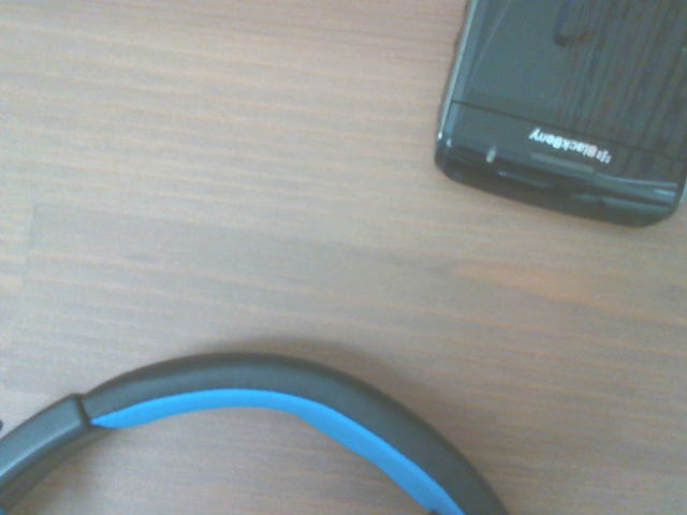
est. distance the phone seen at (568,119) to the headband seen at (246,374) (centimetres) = 8.1
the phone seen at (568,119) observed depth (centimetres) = 13.2
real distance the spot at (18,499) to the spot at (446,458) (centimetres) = 9.0
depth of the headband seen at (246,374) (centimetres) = 12.2
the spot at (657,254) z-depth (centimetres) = 14.4
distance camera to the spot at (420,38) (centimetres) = 14.6
